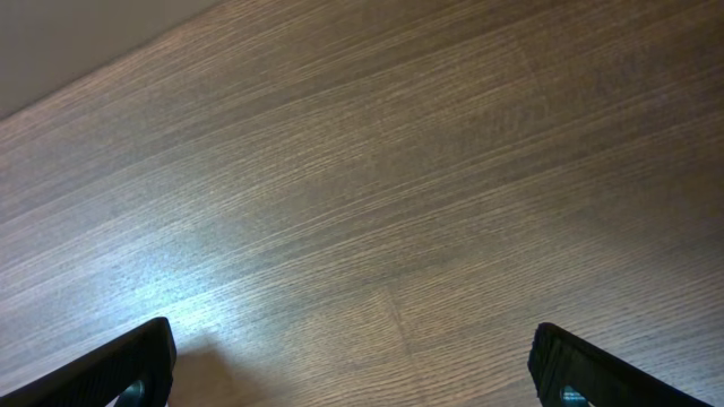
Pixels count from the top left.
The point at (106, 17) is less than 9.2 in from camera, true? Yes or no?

no

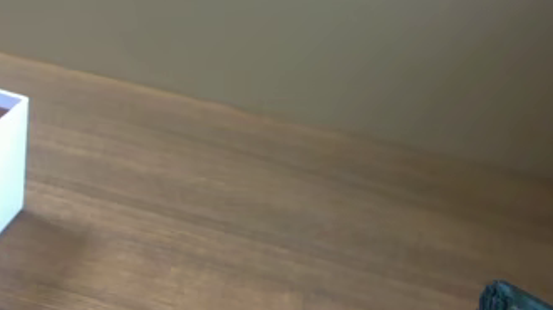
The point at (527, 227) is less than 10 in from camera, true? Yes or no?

no

